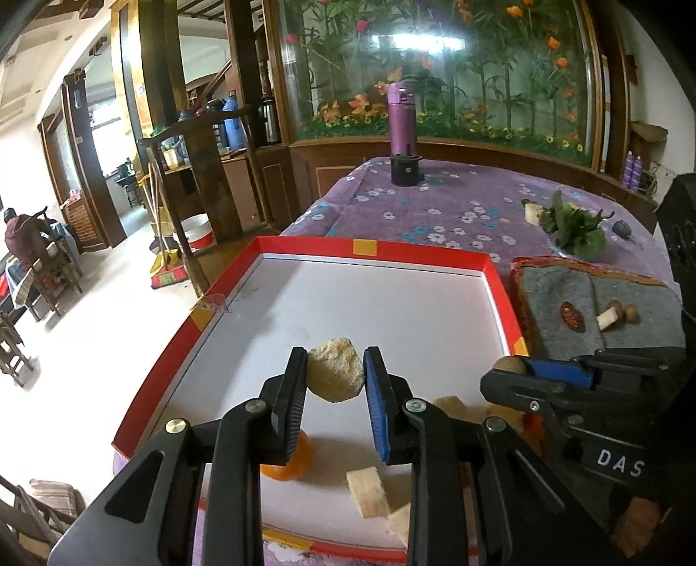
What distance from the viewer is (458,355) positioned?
0.19m

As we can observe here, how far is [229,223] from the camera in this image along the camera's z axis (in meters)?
0.98

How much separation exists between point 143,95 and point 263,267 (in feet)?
6.71

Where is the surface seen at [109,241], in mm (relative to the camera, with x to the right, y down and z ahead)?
(-2908, -563, 2530)

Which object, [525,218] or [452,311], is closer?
[452,311]

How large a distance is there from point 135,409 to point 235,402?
0.251 ft

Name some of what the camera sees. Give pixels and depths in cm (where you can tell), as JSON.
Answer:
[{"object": "pale yellow lumpy fruit", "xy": [336, 373], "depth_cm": 11.1}, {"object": "small brown fruit", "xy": [631, 311]}, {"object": "red-rimmed tray", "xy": [379, 250], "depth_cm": 28.0}, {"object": "purple flask", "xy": [403, 122], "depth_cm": 51.0}]

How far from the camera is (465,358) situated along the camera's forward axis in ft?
0.60

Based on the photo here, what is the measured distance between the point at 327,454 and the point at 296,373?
77 mm

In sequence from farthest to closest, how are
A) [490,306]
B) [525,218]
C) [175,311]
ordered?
[175,311]
[525,218]
[490,306]

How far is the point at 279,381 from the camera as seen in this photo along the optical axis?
0.319 ft

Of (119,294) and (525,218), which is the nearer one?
(525,218)

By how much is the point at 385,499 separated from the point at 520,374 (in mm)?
89

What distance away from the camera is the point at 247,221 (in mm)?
1456

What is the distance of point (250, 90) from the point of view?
122.2cm

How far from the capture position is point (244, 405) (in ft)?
0.26

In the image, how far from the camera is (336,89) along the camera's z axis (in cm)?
114.9

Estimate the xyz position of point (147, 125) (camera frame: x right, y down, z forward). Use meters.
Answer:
(-1.354, -1.159, 1.325)
